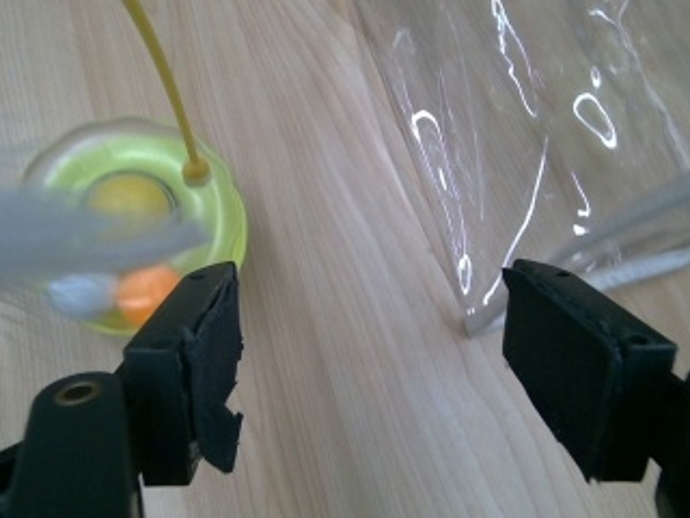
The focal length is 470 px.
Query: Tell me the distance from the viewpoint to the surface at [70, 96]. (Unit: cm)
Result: 24.2 cm
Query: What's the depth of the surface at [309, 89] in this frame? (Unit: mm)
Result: 274 mm
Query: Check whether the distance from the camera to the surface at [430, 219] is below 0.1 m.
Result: no
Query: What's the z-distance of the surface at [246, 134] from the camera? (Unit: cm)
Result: 25.6 cm
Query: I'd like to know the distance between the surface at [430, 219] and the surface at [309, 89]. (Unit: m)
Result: 0.103 m
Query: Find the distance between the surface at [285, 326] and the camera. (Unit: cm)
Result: 22.9 cm
